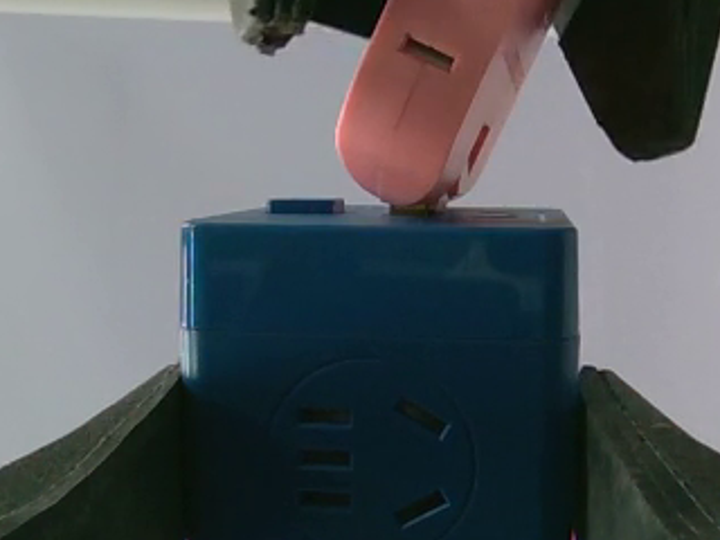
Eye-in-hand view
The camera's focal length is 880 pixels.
Input: Point (120, 30) is how far from the camera?
Output: about 0.801 m
Input: Find the distance between point (10, 343) and the camera.
Output: about 0.789 m
Input: I'd like the distance from the camera to point (343, 376).
Output: about 0.126 m
Input: What depth would a depth sensor at the camera report for point (320, 214)?
Output: about 0.136 m
Input: Which is closer to the camera if you compare point (129, 145) and point (183, 480)?
Output: point (183, 480)
Input: Tell me the distance between the camera and point (221, 511).
Output: about 0.132 m
